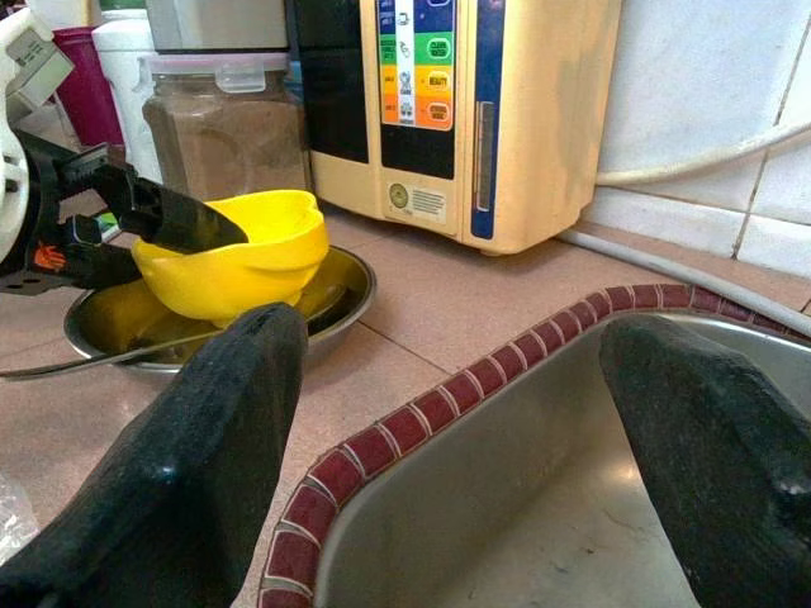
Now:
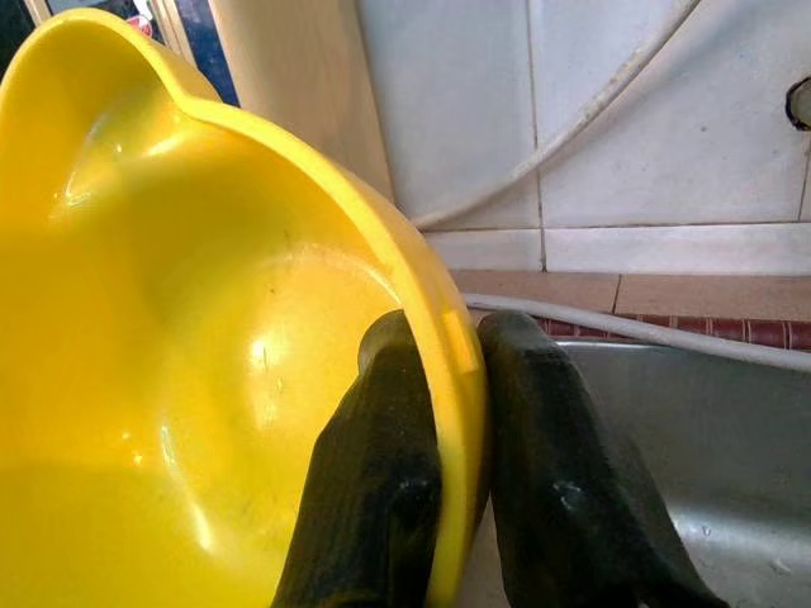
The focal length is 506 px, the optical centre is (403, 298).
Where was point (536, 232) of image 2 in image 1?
[740, 216]
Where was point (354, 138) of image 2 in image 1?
[587, 73]
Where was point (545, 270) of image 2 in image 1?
[735, 257]
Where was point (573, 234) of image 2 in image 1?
[782, 228]
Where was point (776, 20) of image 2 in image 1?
out of view
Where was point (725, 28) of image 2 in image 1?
out of view
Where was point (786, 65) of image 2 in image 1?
out of view
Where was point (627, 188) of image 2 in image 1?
out of view
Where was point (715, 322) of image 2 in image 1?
out of view
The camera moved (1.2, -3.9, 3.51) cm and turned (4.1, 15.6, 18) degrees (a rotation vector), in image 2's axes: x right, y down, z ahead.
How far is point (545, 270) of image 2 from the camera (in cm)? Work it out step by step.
Same point in image 1: (735, 257)
Lens distortion: small
Corrected for the turn = (735, 257) rotated by (-4.1, -15.6, -18) degrees = (545, 228)
Shift in y = 228 - 270 = -42 px
Pixels from centre = 228 - 298 = -70 px
Depth = (focal length × move down - pixels from centre × move ahead) / shift = (506 × (-3.9) - (-70) × 3.51) / (-42) = (-1973.4 - (-245.7)) / (-42) = -1727.7 / (-42) = 41.1 cm
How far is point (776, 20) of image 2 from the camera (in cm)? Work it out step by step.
Same point in image 1: out of view, so can't triangulate
Depth by eye ≈ 28.2 cm
